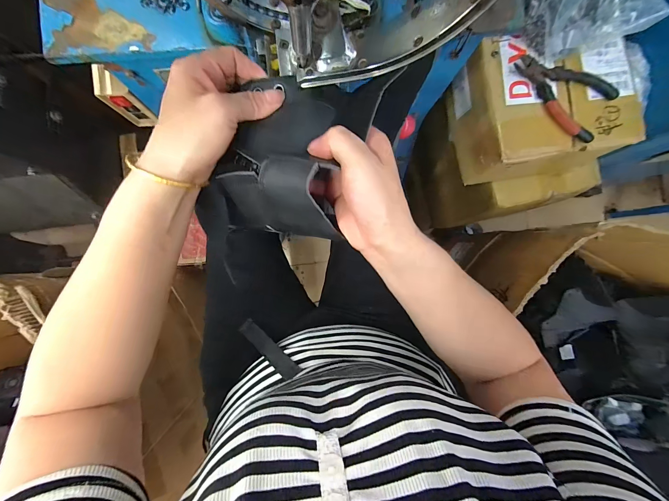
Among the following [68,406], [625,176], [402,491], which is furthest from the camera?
[625,176]

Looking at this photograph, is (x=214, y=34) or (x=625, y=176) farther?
(x=625, y=176)

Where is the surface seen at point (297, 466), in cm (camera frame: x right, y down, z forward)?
(-2.4, 13.8, 18.2)

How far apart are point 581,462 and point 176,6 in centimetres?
57.8

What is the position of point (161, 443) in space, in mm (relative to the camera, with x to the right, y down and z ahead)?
(-268, 299, 441)

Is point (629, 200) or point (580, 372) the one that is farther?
point (629, 200)

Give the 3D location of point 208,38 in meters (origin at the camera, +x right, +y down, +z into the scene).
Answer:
(-0.150, -0.254, 0.339)

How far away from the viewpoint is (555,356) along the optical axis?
2.425ft

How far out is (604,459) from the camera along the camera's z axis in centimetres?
19.3

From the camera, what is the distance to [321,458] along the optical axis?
0.186 meters

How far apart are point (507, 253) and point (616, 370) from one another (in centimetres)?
44.8

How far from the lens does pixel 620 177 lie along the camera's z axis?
3.175ft

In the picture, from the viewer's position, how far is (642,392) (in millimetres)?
682

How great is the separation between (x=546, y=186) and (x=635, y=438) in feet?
2.180

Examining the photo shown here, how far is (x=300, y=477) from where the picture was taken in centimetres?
17.7

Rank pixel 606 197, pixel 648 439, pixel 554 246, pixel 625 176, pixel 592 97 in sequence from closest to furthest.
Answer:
pixel 592 97 → pixel 554 246 → pixel 648 439 → pixel 625 176 → pixel 606 197

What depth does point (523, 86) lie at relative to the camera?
16.41 inches

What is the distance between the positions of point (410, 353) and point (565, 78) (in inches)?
17.72

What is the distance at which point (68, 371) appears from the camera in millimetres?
220

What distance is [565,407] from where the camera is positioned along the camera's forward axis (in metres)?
0.225

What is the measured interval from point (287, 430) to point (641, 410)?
99.4 centimetres

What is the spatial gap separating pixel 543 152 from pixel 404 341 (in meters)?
0.335

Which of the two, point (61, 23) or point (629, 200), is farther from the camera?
point (629, 200)
